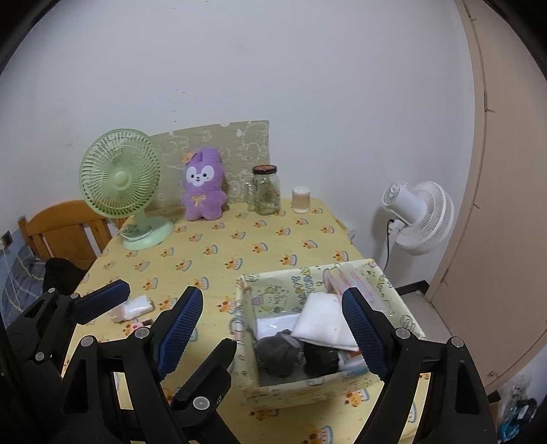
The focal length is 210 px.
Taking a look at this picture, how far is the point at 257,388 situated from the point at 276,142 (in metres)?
0.66

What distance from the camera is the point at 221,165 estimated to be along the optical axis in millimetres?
608

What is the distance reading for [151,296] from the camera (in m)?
0.36

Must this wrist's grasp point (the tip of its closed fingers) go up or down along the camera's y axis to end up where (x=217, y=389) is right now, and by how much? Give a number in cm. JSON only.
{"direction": "down", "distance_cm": 3.0}

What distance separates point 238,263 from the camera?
444 millimetres

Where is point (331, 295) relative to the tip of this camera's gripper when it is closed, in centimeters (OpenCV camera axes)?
(7.6, 4.3, 12.9)

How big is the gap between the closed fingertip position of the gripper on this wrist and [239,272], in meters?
0.30

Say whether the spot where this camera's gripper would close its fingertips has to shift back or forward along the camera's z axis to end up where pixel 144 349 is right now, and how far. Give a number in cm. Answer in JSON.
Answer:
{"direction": "back", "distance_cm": 6.8}

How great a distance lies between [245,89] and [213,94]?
0.325 feet

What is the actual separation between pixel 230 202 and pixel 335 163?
39.7 cm

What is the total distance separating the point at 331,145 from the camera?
66.0 centimetres

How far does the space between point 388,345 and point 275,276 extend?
20.7 cm

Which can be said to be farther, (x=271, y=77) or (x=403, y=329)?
(x=271, y=77)

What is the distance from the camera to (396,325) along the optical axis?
20.4 centimetres

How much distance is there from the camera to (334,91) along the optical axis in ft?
1.84

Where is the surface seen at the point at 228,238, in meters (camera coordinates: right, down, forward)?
(-0.110, 0.012, 0.530)

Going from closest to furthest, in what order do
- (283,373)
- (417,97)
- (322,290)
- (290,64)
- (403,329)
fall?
(403,329)
(283,373)
(322,290)
(290,64)
(417,97)

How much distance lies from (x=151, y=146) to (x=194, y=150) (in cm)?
23.3

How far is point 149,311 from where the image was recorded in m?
0.32

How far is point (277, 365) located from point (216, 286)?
8.34 inches

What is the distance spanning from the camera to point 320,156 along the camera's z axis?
2.224 ft

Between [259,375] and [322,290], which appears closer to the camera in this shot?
[259,375]

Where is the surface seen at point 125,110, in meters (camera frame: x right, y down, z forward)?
(-0.496, -0.420, 0.496)

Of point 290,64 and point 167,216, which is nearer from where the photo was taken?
point 290,64

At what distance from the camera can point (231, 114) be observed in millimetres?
577

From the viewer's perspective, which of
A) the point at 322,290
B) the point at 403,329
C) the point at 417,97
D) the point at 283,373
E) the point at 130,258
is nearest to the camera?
the point at 403,329

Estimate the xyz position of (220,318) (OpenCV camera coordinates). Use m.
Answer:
(-0.084, 0.139, 0.320)
